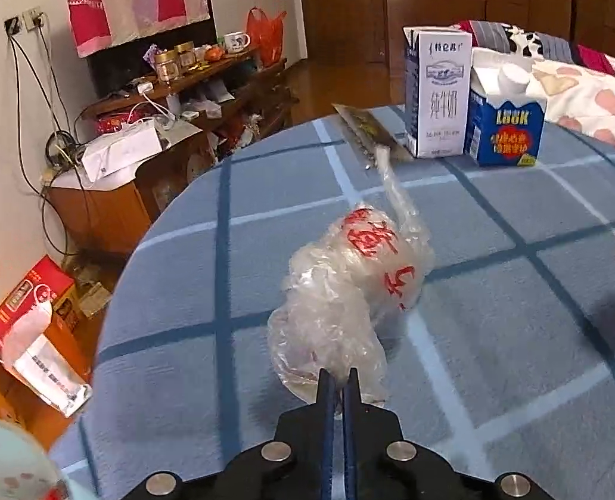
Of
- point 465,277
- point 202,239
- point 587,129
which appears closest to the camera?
point 465,277

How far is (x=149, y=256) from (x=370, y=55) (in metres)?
3.905

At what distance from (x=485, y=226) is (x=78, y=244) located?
143.4cm

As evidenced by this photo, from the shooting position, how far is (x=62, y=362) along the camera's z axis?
0.788 meters

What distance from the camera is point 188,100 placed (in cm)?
130.9

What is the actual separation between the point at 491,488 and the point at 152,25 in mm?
1756

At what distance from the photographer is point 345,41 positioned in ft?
11.427

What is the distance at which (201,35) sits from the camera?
1647 millimetres

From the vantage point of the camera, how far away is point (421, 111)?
31.8 cm

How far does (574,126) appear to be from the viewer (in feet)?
1.983

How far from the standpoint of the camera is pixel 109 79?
1.190m

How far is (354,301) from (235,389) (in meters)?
0.083

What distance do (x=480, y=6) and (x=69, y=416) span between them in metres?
3.690

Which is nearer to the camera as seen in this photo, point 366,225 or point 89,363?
point 366,225

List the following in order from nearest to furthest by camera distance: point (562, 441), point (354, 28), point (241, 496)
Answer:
point (241, 496)
point (562, 441)
point (354, 28)

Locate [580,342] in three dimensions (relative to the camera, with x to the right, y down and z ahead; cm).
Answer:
(15.8, 5.0, 16.5)

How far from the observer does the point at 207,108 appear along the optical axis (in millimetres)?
1316

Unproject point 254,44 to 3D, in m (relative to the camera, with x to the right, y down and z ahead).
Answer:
(-0.284, -1.052, 1.657)

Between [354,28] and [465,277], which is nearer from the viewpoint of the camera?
[465,277]

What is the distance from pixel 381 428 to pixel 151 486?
0.057m

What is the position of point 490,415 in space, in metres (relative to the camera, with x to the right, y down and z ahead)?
(0.087, 0.077, 0.147)

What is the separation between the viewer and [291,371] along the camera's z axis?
0.131 metres

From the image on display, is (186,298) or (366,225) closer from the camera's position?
(366,225)
